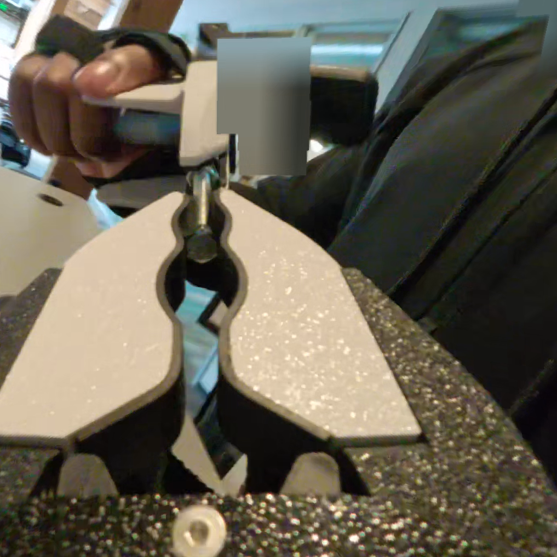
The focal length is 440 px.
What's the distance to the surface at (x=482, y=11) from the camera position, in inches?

81.8 in

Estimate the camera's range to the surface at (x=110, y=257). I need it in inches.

3.7 in

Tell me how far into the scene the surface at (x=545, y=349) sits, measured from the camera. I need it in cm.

22.5 cm

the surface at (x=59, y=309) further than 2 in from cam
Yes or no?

Yes

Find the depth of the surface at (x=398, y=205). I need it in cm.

31.8 cm

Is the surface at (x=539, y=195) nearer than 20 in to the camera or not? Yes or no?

Yes

